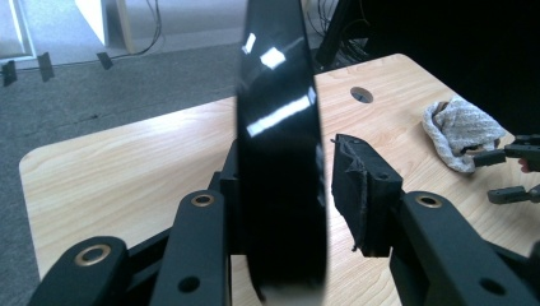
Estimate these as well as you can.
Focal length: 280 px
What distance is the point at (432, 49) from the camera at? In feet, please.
The depth is 4.2 ft.
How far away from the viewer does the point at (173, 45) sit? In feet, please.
Approximately 5.3 ft.
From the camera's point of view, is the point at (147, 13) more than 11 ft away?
no
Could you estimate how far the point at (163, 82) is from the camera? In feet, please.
4.6 ft or so.
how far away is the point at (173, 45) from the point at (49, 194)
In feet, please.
My estimate is 4.9 ft.
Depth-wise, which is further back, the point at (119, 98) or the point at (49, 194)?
That's the point at (119, 98).
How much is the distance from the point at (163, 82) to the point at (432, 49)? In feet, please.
Approximately 4.3 ft.
